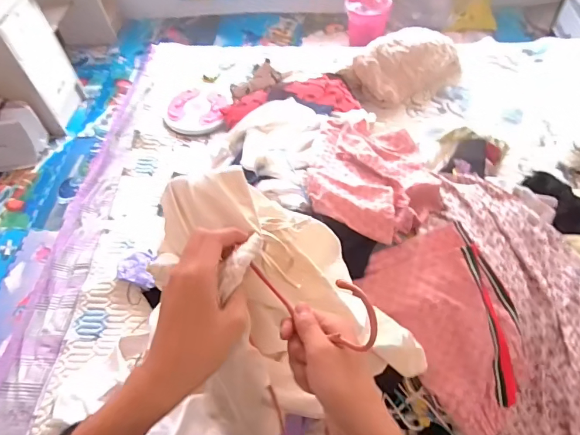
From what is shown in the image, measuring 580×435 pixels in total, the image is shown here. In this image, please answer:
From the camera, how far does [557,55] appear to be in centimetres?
156.2

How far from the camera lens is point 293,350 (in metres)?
0.38

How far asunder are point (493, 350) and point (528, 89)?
1098 mm

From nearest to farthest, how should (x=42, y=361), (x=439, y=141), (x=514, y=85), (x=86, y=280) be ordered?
(x=42, y=361)
(x=86, y=280)
(x=439, y=141)
(x=514, y=85)

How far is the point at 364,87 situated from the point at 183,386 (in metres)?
1.37

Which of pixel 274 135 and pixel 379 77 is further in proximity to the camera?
pixel 379 77

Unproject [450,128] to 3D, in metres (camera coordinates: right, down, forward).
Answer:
(0.545, -0.302, 1.404)

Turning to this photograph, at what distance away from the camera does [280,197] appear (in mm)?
967

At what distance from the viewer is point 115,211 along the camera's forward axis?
4.280ft

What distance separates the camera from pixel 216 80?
1586 mm

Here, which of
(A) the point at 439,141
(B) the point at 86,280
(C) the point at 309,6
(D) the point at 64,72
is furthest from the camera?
(C) the point at 309,6

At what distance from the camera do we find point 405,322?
34.28 inches

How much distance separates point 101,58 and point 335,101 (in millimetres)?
1749

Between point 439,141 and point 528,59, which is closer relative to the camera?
point 439,141

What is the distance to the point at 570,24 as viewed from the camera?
2114 mm

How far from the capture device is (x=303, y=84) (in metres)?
1.38

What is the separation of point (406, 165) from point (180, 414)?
82.6cm

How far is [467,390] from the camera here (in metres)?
0.82

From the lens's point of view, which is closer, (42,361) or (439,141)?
(42,361)

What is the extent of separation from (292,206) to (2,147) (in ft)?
5.20

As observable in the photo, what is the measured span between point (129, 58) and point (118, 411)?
8.224 feet

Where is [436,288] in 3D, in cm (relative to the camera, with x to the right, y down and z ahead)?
(32.0, 15.4, 90.0)

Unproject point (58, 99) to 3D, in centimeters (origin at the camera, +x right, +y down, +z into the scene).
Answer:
(-112.9, -57.4, 201.5)
